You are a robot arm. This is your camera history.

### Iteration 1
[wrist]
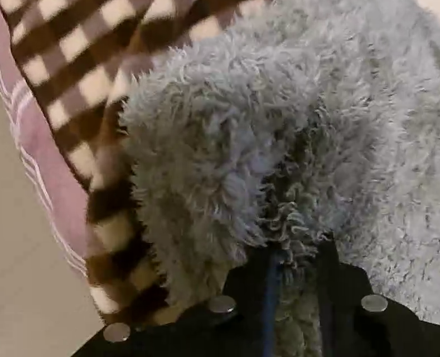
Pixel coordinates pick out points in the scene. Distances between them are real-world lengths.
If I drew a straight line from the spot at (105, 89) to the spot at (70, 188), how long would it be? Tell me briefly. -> Straight line: 2.4 inches.
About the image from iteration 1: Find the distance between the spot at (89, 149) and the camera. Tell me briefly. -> 6.5 inches.
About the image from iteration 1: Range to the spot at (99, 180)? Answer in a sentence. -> It's roughly 6.2 inches from the lens.

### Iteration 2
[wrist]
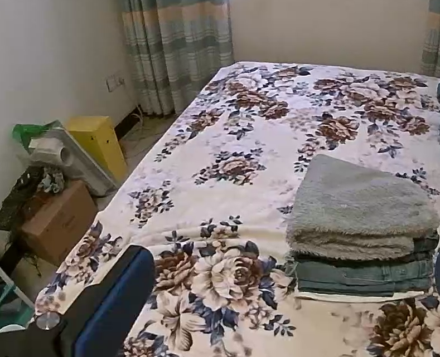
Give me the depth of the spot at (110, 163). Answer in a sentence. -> It's 70.8 inches away.
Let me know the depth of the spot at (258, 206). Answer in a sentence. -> The spot at (258, 206) sits about 36.8 inches away.
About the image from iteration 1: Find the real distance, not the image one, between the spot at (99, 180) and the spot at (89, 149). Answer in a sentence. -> My estimate is 0.8 inches.
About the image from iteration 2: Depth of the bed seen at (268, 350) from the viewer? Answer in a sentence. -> I'd say 24.4 inches.
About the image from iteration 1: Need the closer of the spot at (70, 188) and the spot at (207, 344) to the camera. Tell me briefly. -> The spot at (207, 344), I think.
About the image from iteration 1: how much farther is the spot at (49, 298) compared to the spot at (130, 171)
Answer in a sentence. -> It's 16.9 inches deeper.
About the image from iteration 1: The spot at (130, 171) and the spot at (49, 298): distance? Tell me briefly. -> Around 22.8 inches.
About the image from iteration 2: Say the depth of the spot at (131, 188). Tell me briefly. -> Around 44.6 inches.
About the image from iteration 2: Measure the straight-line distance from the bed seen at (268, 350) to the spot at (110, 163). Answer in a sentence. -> It comes to 56.1 inches.
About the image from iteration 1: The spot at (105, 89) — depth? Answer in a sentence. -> The camera is 6.5 inches from the spot at (105, 89).
